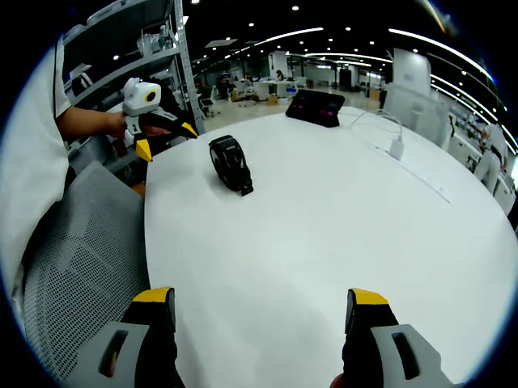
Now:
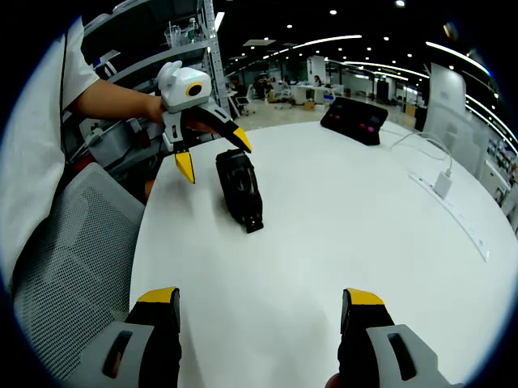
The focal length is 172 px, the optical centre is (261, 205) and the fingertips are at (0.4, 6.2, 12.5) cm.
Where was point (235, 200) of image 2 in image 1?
[230, 172]
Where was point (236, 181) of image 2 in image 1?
[231, 156]
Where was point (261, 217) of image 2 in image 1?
[251, 182]
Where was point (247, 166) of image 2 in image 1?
[237, 145]
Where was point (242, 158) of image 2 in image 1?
[232, 140]
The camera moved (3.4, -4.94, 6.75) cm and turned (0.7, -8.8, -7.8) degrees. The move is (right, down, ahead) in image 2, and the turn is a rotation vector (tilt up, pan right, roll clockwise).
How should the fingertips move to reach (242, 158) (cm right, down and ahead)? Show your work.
In image 1: (232, 140)
Lens distortion: small
Without the rotation = (232, 140) rotated by (-0.7, 8.8, 7.8) degrees = (267, 142)
Shift in x = 267 − 242 = 25 px
Pixels from centre = 267 − 261 = 6 px
Depth = (focal length × move right − pixels from centre × move ahead) / shift = (172 × 3.4 − 6 × 6.75) / 25 = (584.8 − 40.5) / 25 = 544.3 / 25 = 21.8 cm
Right of the camera ≈ -2.5 cm
Down from the camera ≈ -6.1 cm
From the fingertips = (right, down, depth) − fingertips = (-2.5, -6.1, 21.8) − (0.4, 6.2, 12.5) = (-2.9, -12.3, 9.3) cm
Would closing now pinch that exact spot? no
